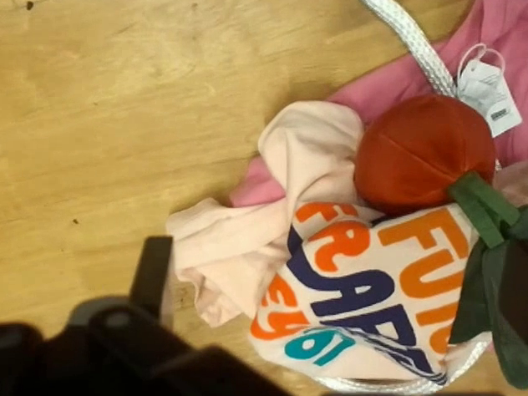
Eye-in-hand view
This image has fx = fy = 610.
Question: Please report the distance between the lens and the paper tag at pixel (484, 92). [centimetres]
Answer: Close to 39.2 centimetres.

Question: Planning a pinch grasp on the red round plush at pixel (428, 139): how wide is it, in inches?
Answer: Something like 3.1 inches.

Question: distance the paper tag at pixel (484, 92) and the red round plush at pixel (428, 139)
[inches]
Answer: Roughly 3.1 inches in a straight line.

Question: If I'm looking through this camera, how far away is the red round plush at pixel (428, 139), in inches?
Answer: Depth: 13.5 inches.

